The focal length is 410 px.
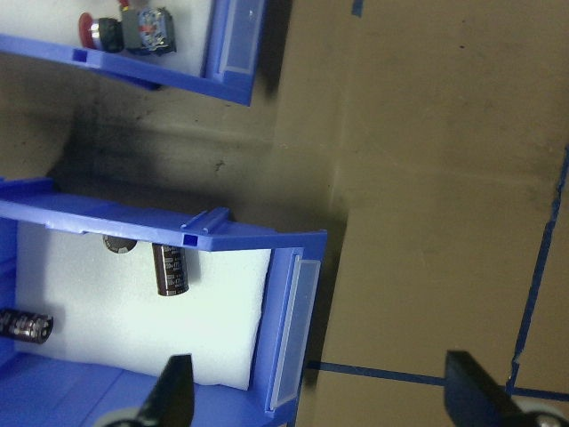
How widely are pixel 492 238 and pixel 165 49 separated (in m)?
0.373

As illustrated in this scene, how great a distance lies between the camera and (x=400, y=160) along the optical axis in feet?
1.368

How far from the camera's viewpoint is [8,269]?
0.403 meters

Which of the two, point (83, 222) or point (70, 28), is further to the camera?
point (70, 28)

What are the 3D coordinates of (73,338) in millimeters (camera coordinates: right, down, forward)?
(-223, 131, 427)

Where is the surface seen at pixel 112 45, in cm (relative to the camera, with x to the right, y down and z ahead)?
(-15.4, -14.7, 36.1)

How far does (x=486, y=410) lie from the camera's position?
0.116 m

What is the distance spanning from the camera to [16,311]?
1.329ft

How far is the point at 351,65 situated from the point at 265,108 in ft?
0.311

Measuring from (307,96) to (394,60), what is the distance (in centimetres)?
9.2

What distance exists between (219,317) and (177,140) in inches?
7.24

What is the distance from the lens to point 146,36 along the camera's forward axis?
14.35 inches

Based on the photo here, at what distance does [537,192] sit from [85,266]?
463 millimetres

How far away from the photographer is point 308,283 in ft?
1.220

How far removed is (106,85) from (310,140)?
0.700 ft

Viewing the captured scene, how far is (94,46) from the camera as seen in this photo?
1.182ft

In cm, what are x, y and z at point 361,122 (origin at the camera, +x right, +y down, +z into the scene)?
(7.3, -9.1, 41.2)

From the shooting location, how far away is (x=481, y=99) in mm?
405

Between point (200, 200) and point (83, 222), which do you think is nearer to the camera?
point (83, 222)

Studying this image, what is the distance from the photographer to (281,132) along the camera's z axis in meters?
0.416

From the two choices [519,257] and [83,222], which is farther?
[519,257]
